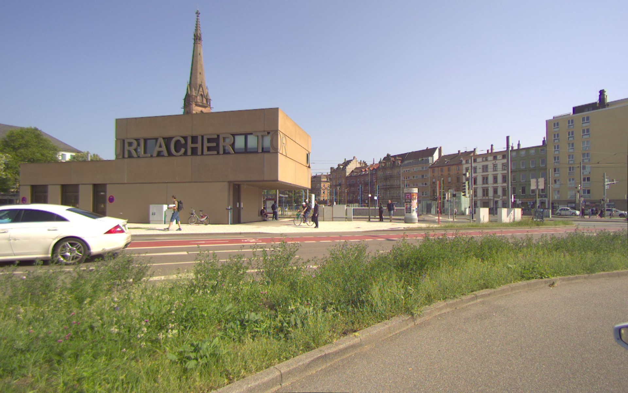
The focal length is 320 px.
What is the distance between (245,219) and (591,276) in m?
21.5

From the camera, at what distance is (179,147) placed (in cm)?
2278

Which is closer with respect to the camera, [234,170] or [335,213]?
[234,170]

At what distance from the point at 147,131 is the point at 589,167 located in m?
90.2

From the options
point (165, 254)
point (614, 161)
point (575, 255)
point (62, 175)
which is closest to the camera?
point (575, 255)

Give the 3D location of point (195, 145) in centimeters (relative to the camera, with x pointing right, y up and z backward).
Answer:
(-847, 357, -2261)

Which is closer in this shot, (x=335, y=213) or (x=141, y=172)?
(x=141, y=172)

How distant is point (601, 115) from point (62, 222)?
96.8 m

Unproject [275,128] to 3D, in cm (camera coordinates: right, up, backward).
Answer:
(-274, 448, -2136)

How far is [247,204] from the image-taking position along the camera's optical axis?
25.3m

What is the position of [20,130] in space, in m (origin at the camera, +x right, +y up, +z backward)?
(-71.41, 15.85, -77.72)

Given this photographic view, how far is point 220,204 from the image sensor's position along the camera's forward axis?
22.1 metres

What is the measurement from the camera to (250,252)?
970 cm

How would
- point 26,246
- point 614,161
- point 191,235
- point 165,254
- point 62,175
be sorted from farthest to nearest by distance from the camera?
point 614,161, point 62,175, point 191,235, point 165,254, point 26,246

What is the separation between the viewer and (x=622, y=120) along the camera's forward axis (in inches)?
2719

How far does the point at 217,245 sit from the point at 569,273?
9.46 metres

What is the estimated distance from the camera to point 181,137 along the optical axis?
22.9m

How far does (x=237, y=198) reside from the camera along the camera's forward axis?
23.8 meters

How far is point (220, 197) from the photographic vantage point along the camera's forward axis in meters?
22.1

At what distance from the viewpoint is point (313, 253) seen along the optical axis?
31.5ft

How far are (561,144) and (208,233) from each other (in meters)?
92.0

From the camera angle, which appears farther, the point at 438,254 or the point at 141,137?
the point at 141,137

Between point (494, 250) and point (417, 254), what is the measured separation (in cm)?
243
